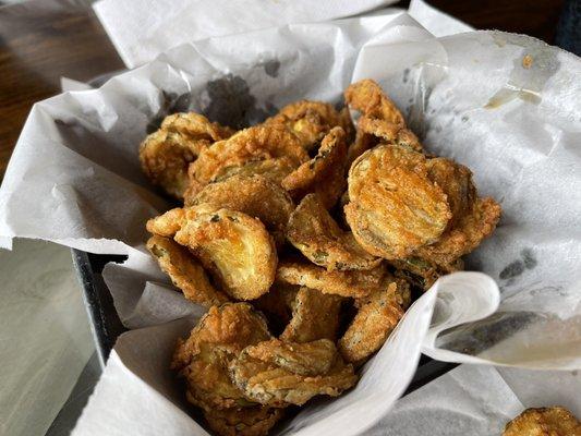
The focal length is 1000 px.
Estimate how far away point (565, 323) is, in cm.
34.4
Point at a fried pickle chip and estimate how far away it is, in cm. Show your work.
Position in the image: (290, 372)
Endpoints: (230, 373), (352, 371)
Size in pixels = sqrt((352 - 230)^2 + (373 - 371)^2) = 122 px
Physical size ≈ 4.1 cm
Distance from the camera = focal length * physical size / size in pixels = 1000 * 4.1 / 122 = 33.6 cm
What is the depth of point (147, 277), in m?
0.374
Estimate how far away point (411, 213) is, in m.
0.351
